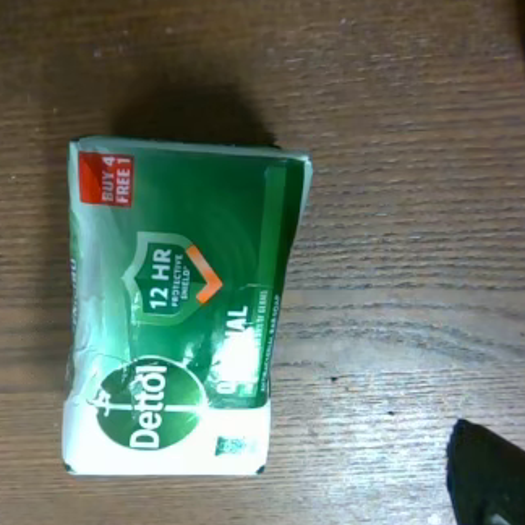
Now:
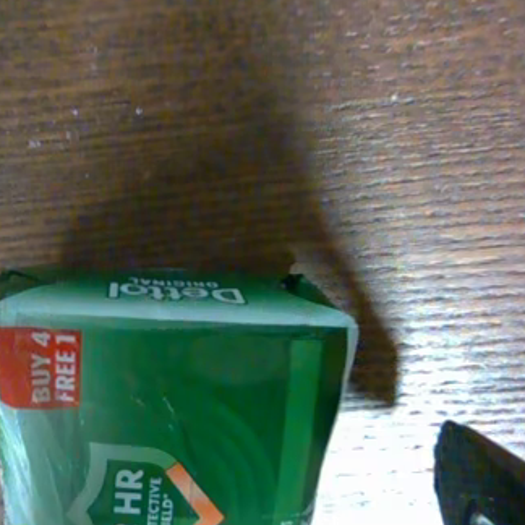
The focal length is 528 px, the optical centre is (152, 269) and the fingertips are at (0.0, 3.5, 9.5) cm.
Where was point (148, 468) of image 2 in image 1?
[174, 248]
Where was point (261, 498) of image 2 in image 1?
[247, 272]
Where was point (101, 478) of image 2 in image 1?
[144, 255]
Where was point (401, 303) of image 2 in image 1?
[352, 173]
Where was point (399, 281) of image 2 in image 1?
[350, 155]
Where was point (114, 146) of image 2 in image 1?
[151, 56]
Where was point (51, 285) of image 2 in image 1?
[111, 136]
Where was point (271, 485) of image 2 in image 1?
[254, 264]
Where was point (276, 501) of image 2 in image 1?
[256, 275]
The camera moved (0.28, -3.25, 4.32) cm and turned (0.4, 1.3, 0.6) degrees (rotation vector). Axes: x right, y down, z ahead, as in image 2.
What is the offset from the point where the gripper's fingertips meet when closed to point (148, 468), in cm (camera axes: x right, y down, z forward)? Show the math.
In image 1: (174, 248)
Lens distortion: small
With the camera's turn undone = (174, 248) rotated by (-0.4, -1.3, -0.6) degrees = (162, 252)
Disparity in y = 252 - 468 = -216 px
Pixels from centre = 252 - 269 = -17 px
Depth = (focal length · move down - pixels from centre · move ahead) / disparity = (528 · (-3.25) - (-17) · 4.32) / (-216) = (-1716 - (-73.44)) / (-216) = -1642.56 / (-216) = 7.6 cm
Right of the camera = (x - centre x) · depth / focal length = (148 - 152) · 7.6 / 528 = -0.1 cm
Down from the camera = (y - centre y) · depth / focal length = (468 - 269) · 7.6 / 528 = 2.9 cm
From the fingertips = (right, down, depth) - fingertips = (-0.1, 2.9, 7.6) - (0.0, 3.5, 9.5) = (-0.1, -0.6, -1.9) cm
Between the fingers? maybe
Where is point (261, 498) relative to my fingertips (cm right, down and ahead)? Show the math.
In image 1: (247, 272)
Lens distortion: small
With the camera's turn undone = (247, 272) rotated by (-0.4, -1.3, -0.6) degrees = (235, 275)
Disparity in y = 275 - 498 = -223 px
Pixels from centre = 275 - 269 = 6 px
Depth = (focal length · move down - pixels from centre · move ahead) / disparity = (528 · (-3.25) - 6 · 4.32) / (-223) = (-1716 - 25.92) / (-223) = -1741.92 / (-223) = 7.8 cm
Right of the camera = (x - centre x) · depth / focal length = (261 - 152) · 7.8 / 528 = 1.6 cm
Down from the camera = (y - centre y) · depth / focal length = (498 - 269) · 7.8 / 528 = 3.4 cm
From the fingertips = (right, down, depth) - fingertips = (1.6, 3.4, 7.8) - (0.0, 3.5, 9.5) = (1.6, -0.1, -1.7) cm
Between the fingers? yes
